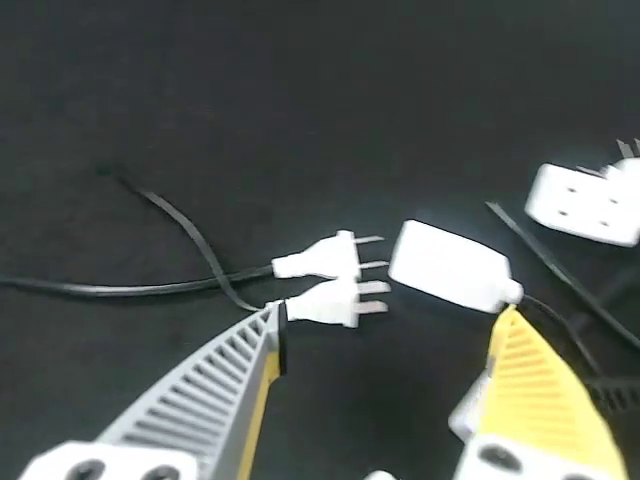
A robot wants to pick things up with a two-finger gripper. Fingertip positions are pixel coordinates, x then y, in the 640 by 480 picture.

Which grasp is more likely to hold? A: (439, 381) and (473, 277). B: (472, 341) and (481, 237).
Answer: B

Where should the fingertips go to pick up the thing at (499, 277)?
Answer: [[438, 328], [465, 232]]

